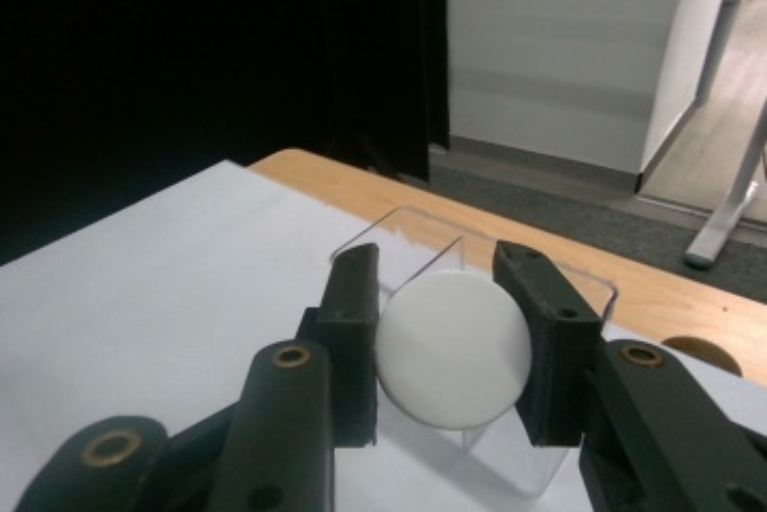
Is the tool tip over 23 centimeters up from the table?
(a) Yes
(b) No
(b)
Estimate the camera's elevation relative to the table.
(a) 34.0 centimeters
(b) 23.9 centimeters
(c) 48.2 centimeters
(b)
